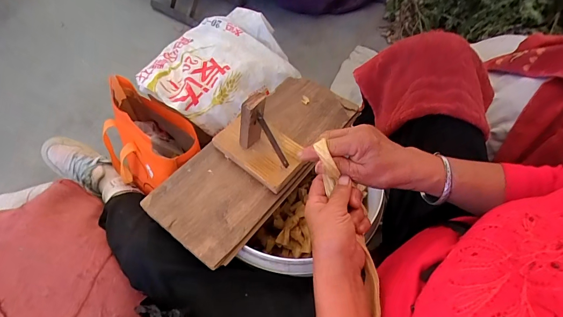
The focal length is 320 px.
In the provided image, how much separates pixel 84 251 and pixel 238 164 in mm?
317

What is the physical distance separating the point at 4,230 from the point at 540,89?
1.013 m

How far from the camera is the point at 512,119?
0.622 metres

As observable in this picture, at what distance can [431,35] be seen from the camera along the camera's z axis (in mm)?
523

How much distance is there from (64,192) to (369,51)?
1.164 metres

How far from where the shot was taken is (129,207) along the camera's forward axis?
59.6 centimetres

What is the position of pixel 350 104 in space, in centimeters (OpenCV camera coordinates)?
(13.1, -10.3, 60.1)

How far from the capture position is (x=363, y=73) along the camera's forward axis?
1.923 feet

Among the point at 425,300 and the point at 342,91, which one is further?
the point at 342,91

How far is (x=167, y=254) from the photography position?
0.444 meters

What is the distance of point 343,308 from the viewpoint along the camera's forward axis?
0.312m

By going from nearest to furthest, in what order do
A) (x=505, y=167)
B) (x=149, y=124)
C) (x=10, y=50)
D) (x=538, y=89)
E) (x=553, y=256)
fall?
(x=553, y=256) < (x=505, y=167) < (x=538, y=89) < (x=149, y=124) < (x=10, y=50)

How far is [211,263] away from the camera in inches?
16.49

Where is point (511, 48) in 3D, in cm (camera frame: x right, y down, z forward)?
(65.5, -31.3, 90.2)

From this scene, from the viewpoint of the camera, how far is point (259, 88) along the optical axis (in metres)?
0.704

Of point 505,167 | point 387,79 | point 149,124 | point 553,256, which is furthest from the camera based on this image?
point 149,124

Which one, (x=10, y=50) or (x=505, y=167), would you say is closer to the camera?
(x=505, y=167)

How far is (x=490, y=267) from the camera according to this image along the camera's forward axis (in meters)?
0.246

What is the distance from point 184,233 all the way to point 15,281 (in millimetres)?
295

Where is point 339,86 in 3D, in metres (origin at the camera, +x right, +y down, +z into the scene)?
(0.210, -0.258, 1.139)

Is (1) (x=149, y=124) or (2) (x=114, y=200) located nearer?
(2) (x=114, y=200)

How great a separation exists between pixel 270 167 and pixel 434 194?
23.1 cm

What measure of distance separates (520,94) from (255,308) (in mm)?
633
